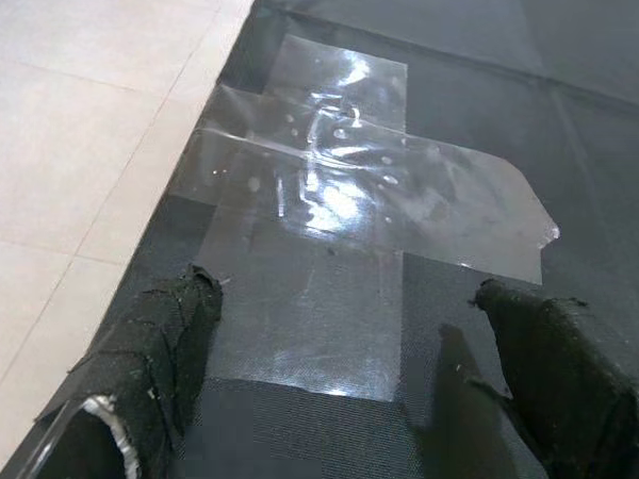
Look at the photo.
Of the spot at [252, 232] and the spot at [345, 160], the lower depth value goes to the spot at [252, 232].
From where the picture was taken, the spot at [394, 405] is about 10.7cm away.
The camera is separated from the spot at [153, 349] by 6.7cm.
The estimated depth of the spot at [334, 84] from the camera is 18.8cm.
The distance from the spot at [341, 110] to the spot at [345, 160] is 3.0cm.
Along the camera's viewing axis, the spot at [471, 128] is 18.6cm out.
The spot at [341, 110] is at a depth of 17.7cm.
